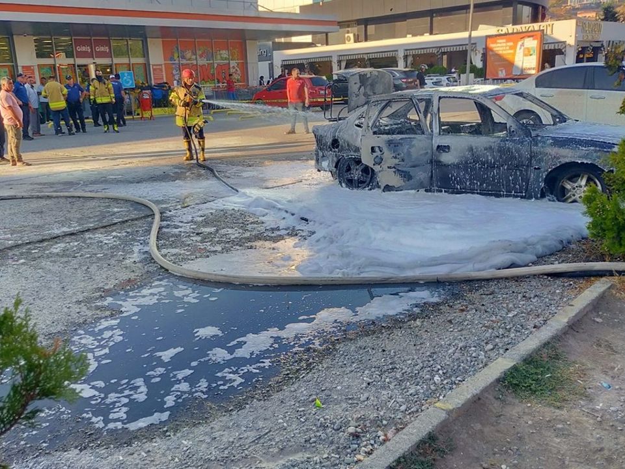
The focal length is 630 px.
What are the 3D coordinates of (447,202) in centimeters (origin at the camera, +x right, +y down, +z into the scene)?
(167, -39, 775)

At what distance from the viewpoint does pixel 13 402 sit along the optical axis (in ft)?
6.61

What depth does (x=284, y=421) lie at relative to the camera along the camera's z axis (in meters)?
3.49

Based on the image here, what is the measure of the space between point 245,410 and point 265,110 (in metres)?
22.5

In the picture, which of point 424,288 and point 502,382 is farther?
point 424,288

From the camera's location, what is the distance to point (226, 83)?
31895 mm

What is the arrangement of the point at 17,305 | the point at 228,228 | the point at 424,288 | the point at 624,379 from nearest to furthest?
the point at 17,305 → the point at 624,379 → the point at 424,288 → the point at 228,228

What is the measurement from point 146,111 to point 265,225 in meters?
19.9

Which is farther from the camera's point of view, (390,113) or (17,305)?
(390,113)

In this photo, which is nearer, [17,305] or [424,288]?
[17,305]

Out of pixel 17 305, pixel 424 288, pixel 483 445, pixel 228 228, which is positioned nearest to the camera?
pixel 17 305

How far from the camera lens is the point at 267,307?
532cm

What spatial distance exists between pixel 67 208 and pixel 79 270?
3.20 m

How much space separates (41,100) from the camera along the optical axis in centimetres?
2190

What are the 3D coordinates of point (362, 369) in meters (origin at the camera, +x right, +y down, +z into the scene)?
(0.32, 0.87, 4.05)

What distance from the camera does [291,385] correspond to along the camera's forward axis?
3.94 metres

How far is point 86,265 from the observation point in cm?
652

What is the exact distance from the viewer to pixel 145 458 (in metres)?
3.22

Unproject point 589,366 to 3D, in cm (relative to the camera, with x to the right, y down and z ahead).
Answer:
(175, 83, 399)

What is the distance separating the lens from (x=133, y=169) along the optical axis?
41.0ft

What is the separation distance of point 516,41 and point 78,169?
51.6ft

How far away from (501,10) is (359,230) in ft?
179

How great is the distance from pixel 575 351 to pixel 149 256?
4387 mm
